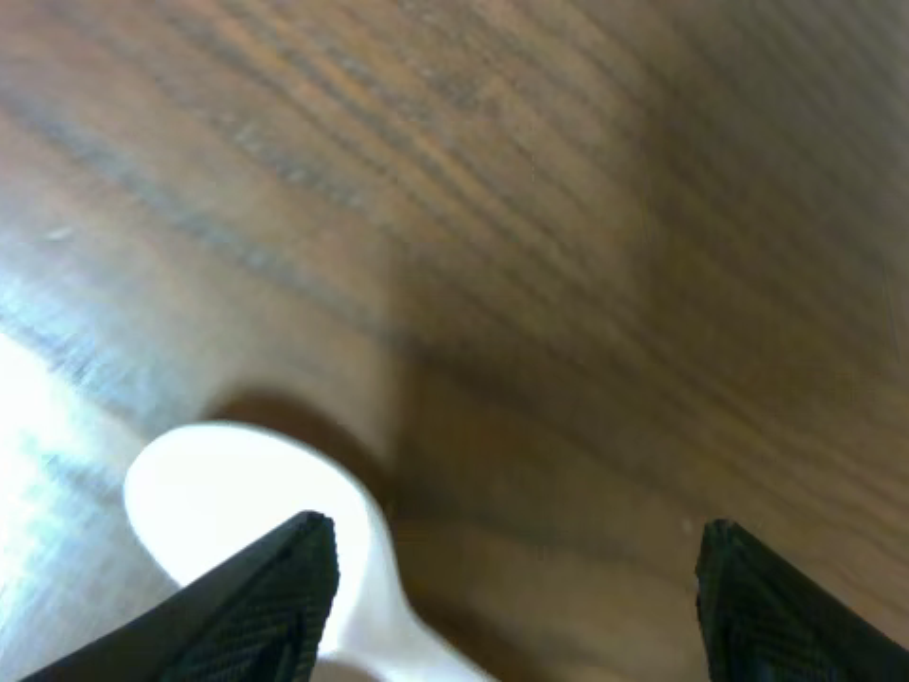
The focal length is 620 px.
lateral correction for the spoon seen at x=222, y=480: Left.
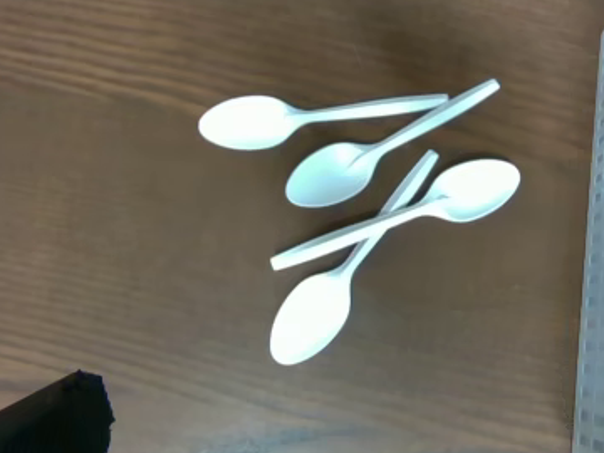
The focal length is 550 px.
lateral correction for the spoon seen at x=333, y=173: Left.
